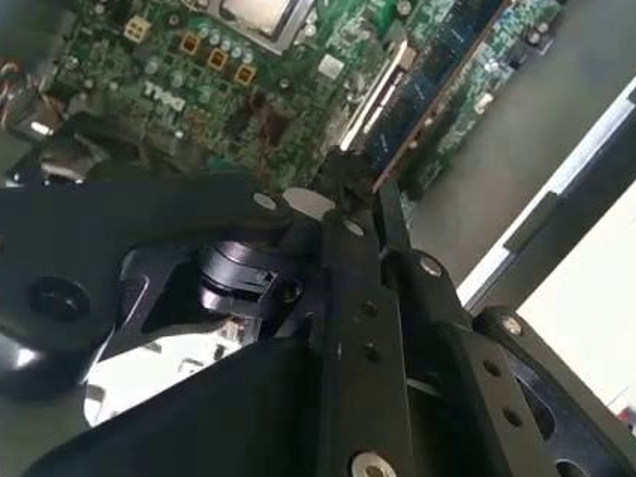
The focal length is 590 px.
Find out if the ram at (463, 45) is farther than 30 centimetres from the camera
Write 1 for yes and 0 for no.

0

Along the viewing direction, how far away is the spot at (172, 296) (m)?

0.10 metres

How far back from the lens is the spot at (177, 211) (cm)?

10 centimetres

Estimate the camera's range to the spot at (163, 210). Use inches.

4 inches

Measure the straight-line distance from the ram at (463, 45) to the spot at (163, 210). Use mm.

83 millimetres

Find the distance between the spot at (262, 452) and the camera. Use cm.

7 centimetres

